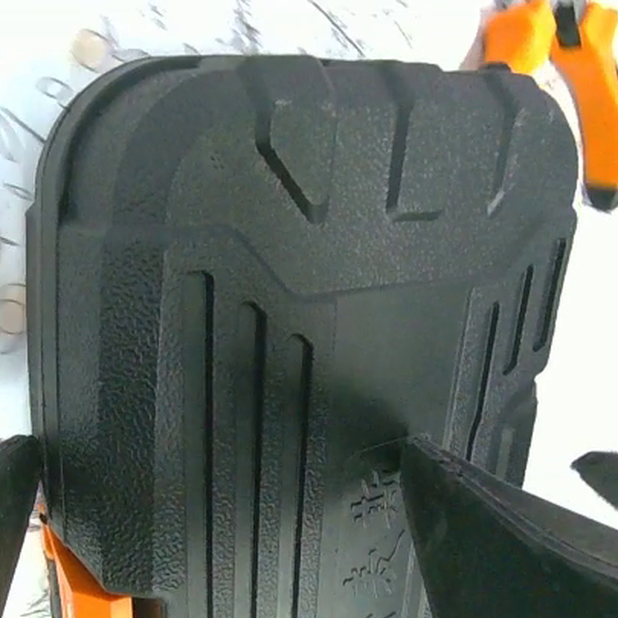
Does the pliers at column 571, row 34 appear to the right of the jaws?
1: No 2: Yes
2: Yes
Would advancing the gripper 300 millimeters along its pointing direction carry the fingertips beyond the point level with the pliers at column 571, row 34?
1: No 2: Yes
2: Yes
